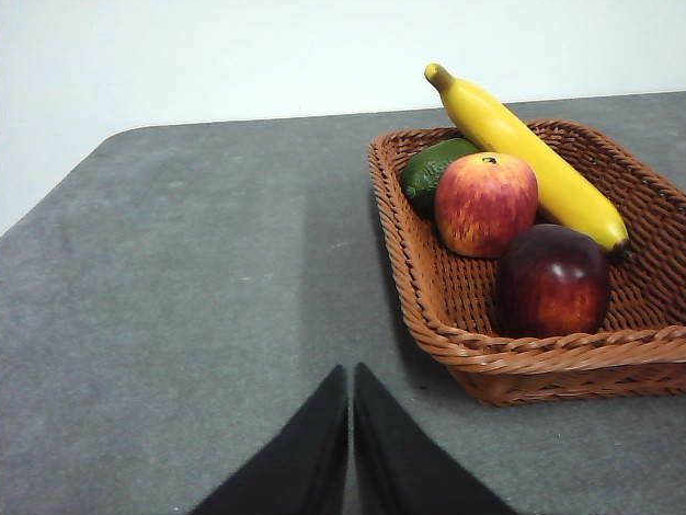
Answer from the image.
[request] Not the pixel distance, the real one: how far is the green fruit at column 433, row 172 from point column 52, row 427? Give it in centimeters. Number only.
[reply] 29.7
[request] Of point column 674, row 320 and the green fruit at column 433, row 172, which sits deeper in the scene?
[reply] green fruit at column 433, row 172
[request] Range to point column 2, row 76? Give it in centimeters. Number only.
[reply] 65.2
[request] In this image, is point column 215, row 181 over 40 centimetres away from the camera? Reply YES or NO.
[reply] YES
